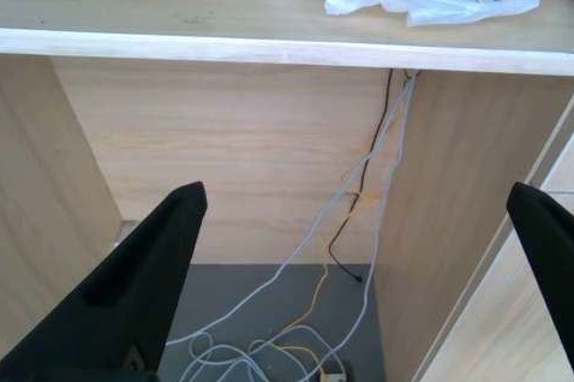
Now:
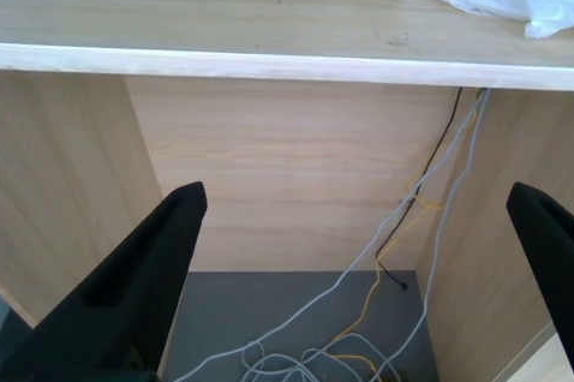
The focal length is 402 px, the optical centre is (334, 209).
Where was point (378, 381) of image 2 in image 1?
[321, 372]
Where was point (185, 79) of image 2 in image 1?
[114, 68]
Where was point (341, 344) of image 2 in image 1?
[289, 335]
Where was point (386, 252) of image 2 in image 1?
[337, 245]
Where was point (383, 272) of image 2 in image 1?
[336, 265]
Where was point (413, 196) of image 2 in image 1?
[355, 188]
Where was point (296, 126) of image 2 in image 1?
[230, 116]
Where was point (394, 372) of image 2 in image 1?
[339, 364]
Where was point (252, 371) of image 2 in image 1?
[198, 362]
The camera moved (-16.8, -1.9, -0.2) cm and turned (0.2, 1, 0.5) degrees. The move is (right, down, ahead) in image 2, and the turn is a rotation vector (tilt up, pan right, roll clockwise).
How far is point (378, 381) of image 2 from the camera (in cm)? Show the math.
In image 1: (321, 372)
Lens distortion: small
With the camera's turn undone = (321, 372) rotated by (-0.2, -1, -0.5) degrees = (315, 374)
Shift in x = 315 - 378 = -63 px
Pixels from centre = 315 - 334 = -19 px
Depth = (focal length · move right - pixels from centre · move ahead) / shift = (402 · (-16.8) - (-19) · (-0.2)) / (-63) = (-6753.6 - 3.8) / (-63) = -6757.4 / (-63) = 107.3 cm
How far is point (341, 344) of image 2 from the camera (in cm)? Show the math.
In image 1: (289, 335)
Lens distortion: small
With the camera's turn undone = (289, 335) rotated by (-0.2, -1, -0.5) degrees = (283, 337)
Shift in x = 283 - 341 = -58 px
Pixels from centre = 283 - 334 = -51 px
Depth = (focal length · move right - pixels from centre · move ahead) / shift = (402 · (-16.8) - (-51) · (-0.2)) / (-58) = (-6753.6 - 10.2) / (-58) = -6763.8 / (-58) = 116.6 cm
